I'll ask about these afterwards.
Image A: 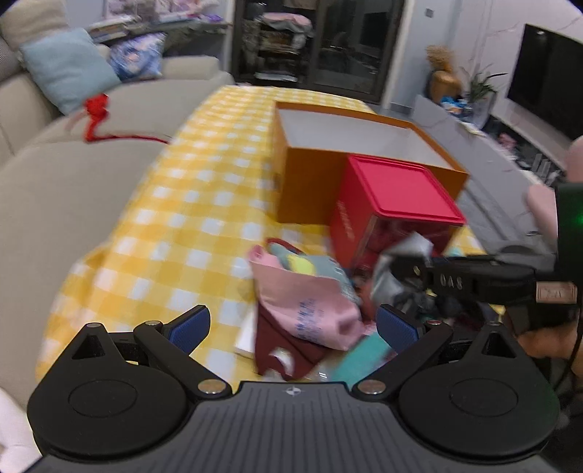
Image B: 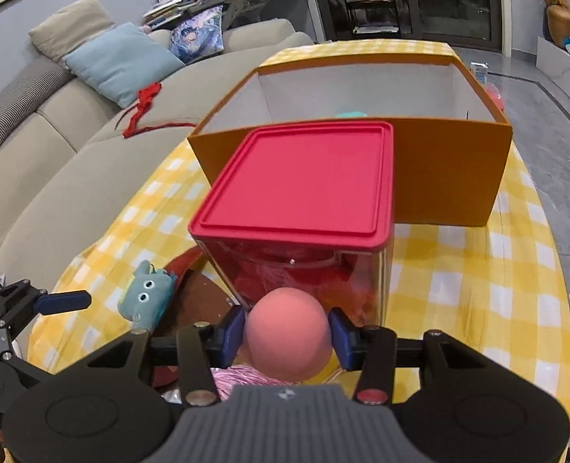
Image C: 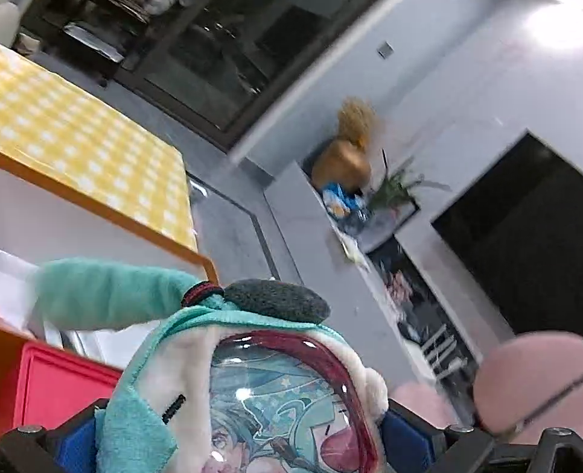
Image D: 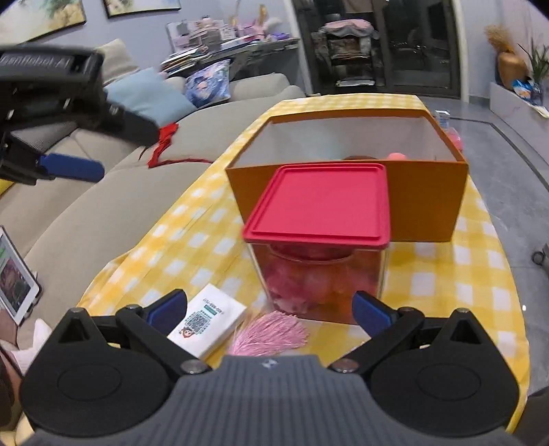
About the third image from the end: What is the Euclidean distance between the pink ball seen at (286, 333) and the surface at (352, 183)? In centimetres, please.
~9 cm
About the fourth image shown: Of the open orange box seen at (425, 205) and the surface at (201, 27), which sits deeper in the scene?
the surface at (201, 27)
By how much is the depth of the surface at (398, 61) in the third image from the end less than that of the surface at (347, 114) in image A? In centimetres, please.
15 cm
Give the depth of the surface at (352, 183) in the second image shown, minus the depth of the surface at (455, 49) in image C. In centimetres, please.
-253 cm
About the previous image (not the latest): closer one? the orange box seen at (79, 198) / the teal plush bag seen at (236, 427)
the teal plush bag
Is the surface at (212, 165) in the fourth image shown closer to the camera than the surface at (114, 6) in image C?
yes
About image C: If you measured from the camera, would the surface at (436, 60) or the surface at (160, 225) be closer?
the surface at (160, 225)
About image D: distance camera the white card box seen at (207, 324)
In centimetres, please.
~26 cm
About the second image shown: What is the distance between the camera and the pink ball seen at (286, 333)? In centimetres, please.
~11 cm
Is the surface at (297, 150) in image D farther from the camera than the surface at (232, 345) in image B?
yes
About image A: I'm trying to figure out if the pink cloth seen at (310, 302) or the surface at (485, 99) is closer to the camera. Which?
the pink cloth seen at (310, 302)
